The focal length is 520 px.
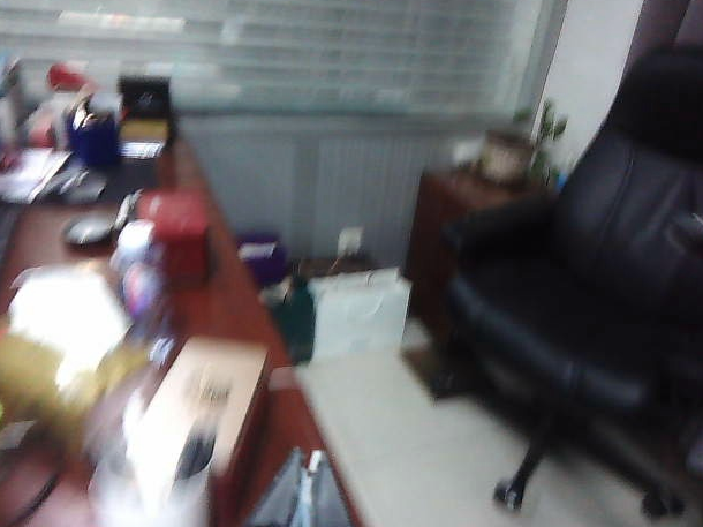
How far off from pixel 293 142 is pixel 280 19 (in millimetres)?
363

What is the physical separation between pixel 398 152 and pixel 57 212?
3.757 feet

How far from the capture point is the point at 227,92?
5.270 ft

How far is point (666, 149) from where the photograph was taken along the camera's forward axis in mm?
1300

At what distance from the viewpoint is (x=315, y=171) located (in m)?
1.783

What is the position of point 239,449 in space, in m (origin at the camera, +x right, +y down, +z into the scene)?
(-0.102, 0.169, 0.481)

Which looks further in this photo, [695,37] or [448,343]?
[448,343]

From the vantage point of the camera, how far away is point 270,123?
65.24 inches

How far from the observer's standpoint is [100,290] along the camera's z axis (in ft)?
1.848

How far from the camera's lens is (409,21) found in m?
1.676

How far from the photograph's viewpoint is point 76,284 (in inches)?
22.46

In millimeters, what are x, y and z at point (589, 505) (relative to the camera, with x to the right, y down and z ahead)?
(646, 657, 1424)

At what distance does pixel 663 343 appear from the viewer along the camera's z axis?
1263 mm

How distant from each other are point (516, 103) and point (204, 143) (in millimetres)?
1145

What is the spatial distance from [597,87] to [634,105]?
337mm

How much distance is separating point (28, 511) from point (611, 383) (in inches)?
42.26

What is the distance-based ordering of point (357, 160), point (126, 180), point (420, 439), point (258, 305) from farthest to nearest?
1. point (357, 160)
2. point (420, 439)
3. point (126, 180)
4. point (258, 305)

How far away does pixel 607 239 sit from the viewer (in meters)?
1.432

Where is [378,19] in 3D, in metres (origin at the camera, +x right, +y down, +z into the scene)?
(0.085, -0.767, 1.644)

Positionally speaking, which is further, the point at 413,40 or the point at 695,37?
the point at 413,40

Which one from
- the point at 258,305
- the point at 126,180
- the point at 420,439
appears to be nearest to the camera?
the point at 258,305

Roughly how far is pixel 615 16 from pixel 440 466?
143.8cm
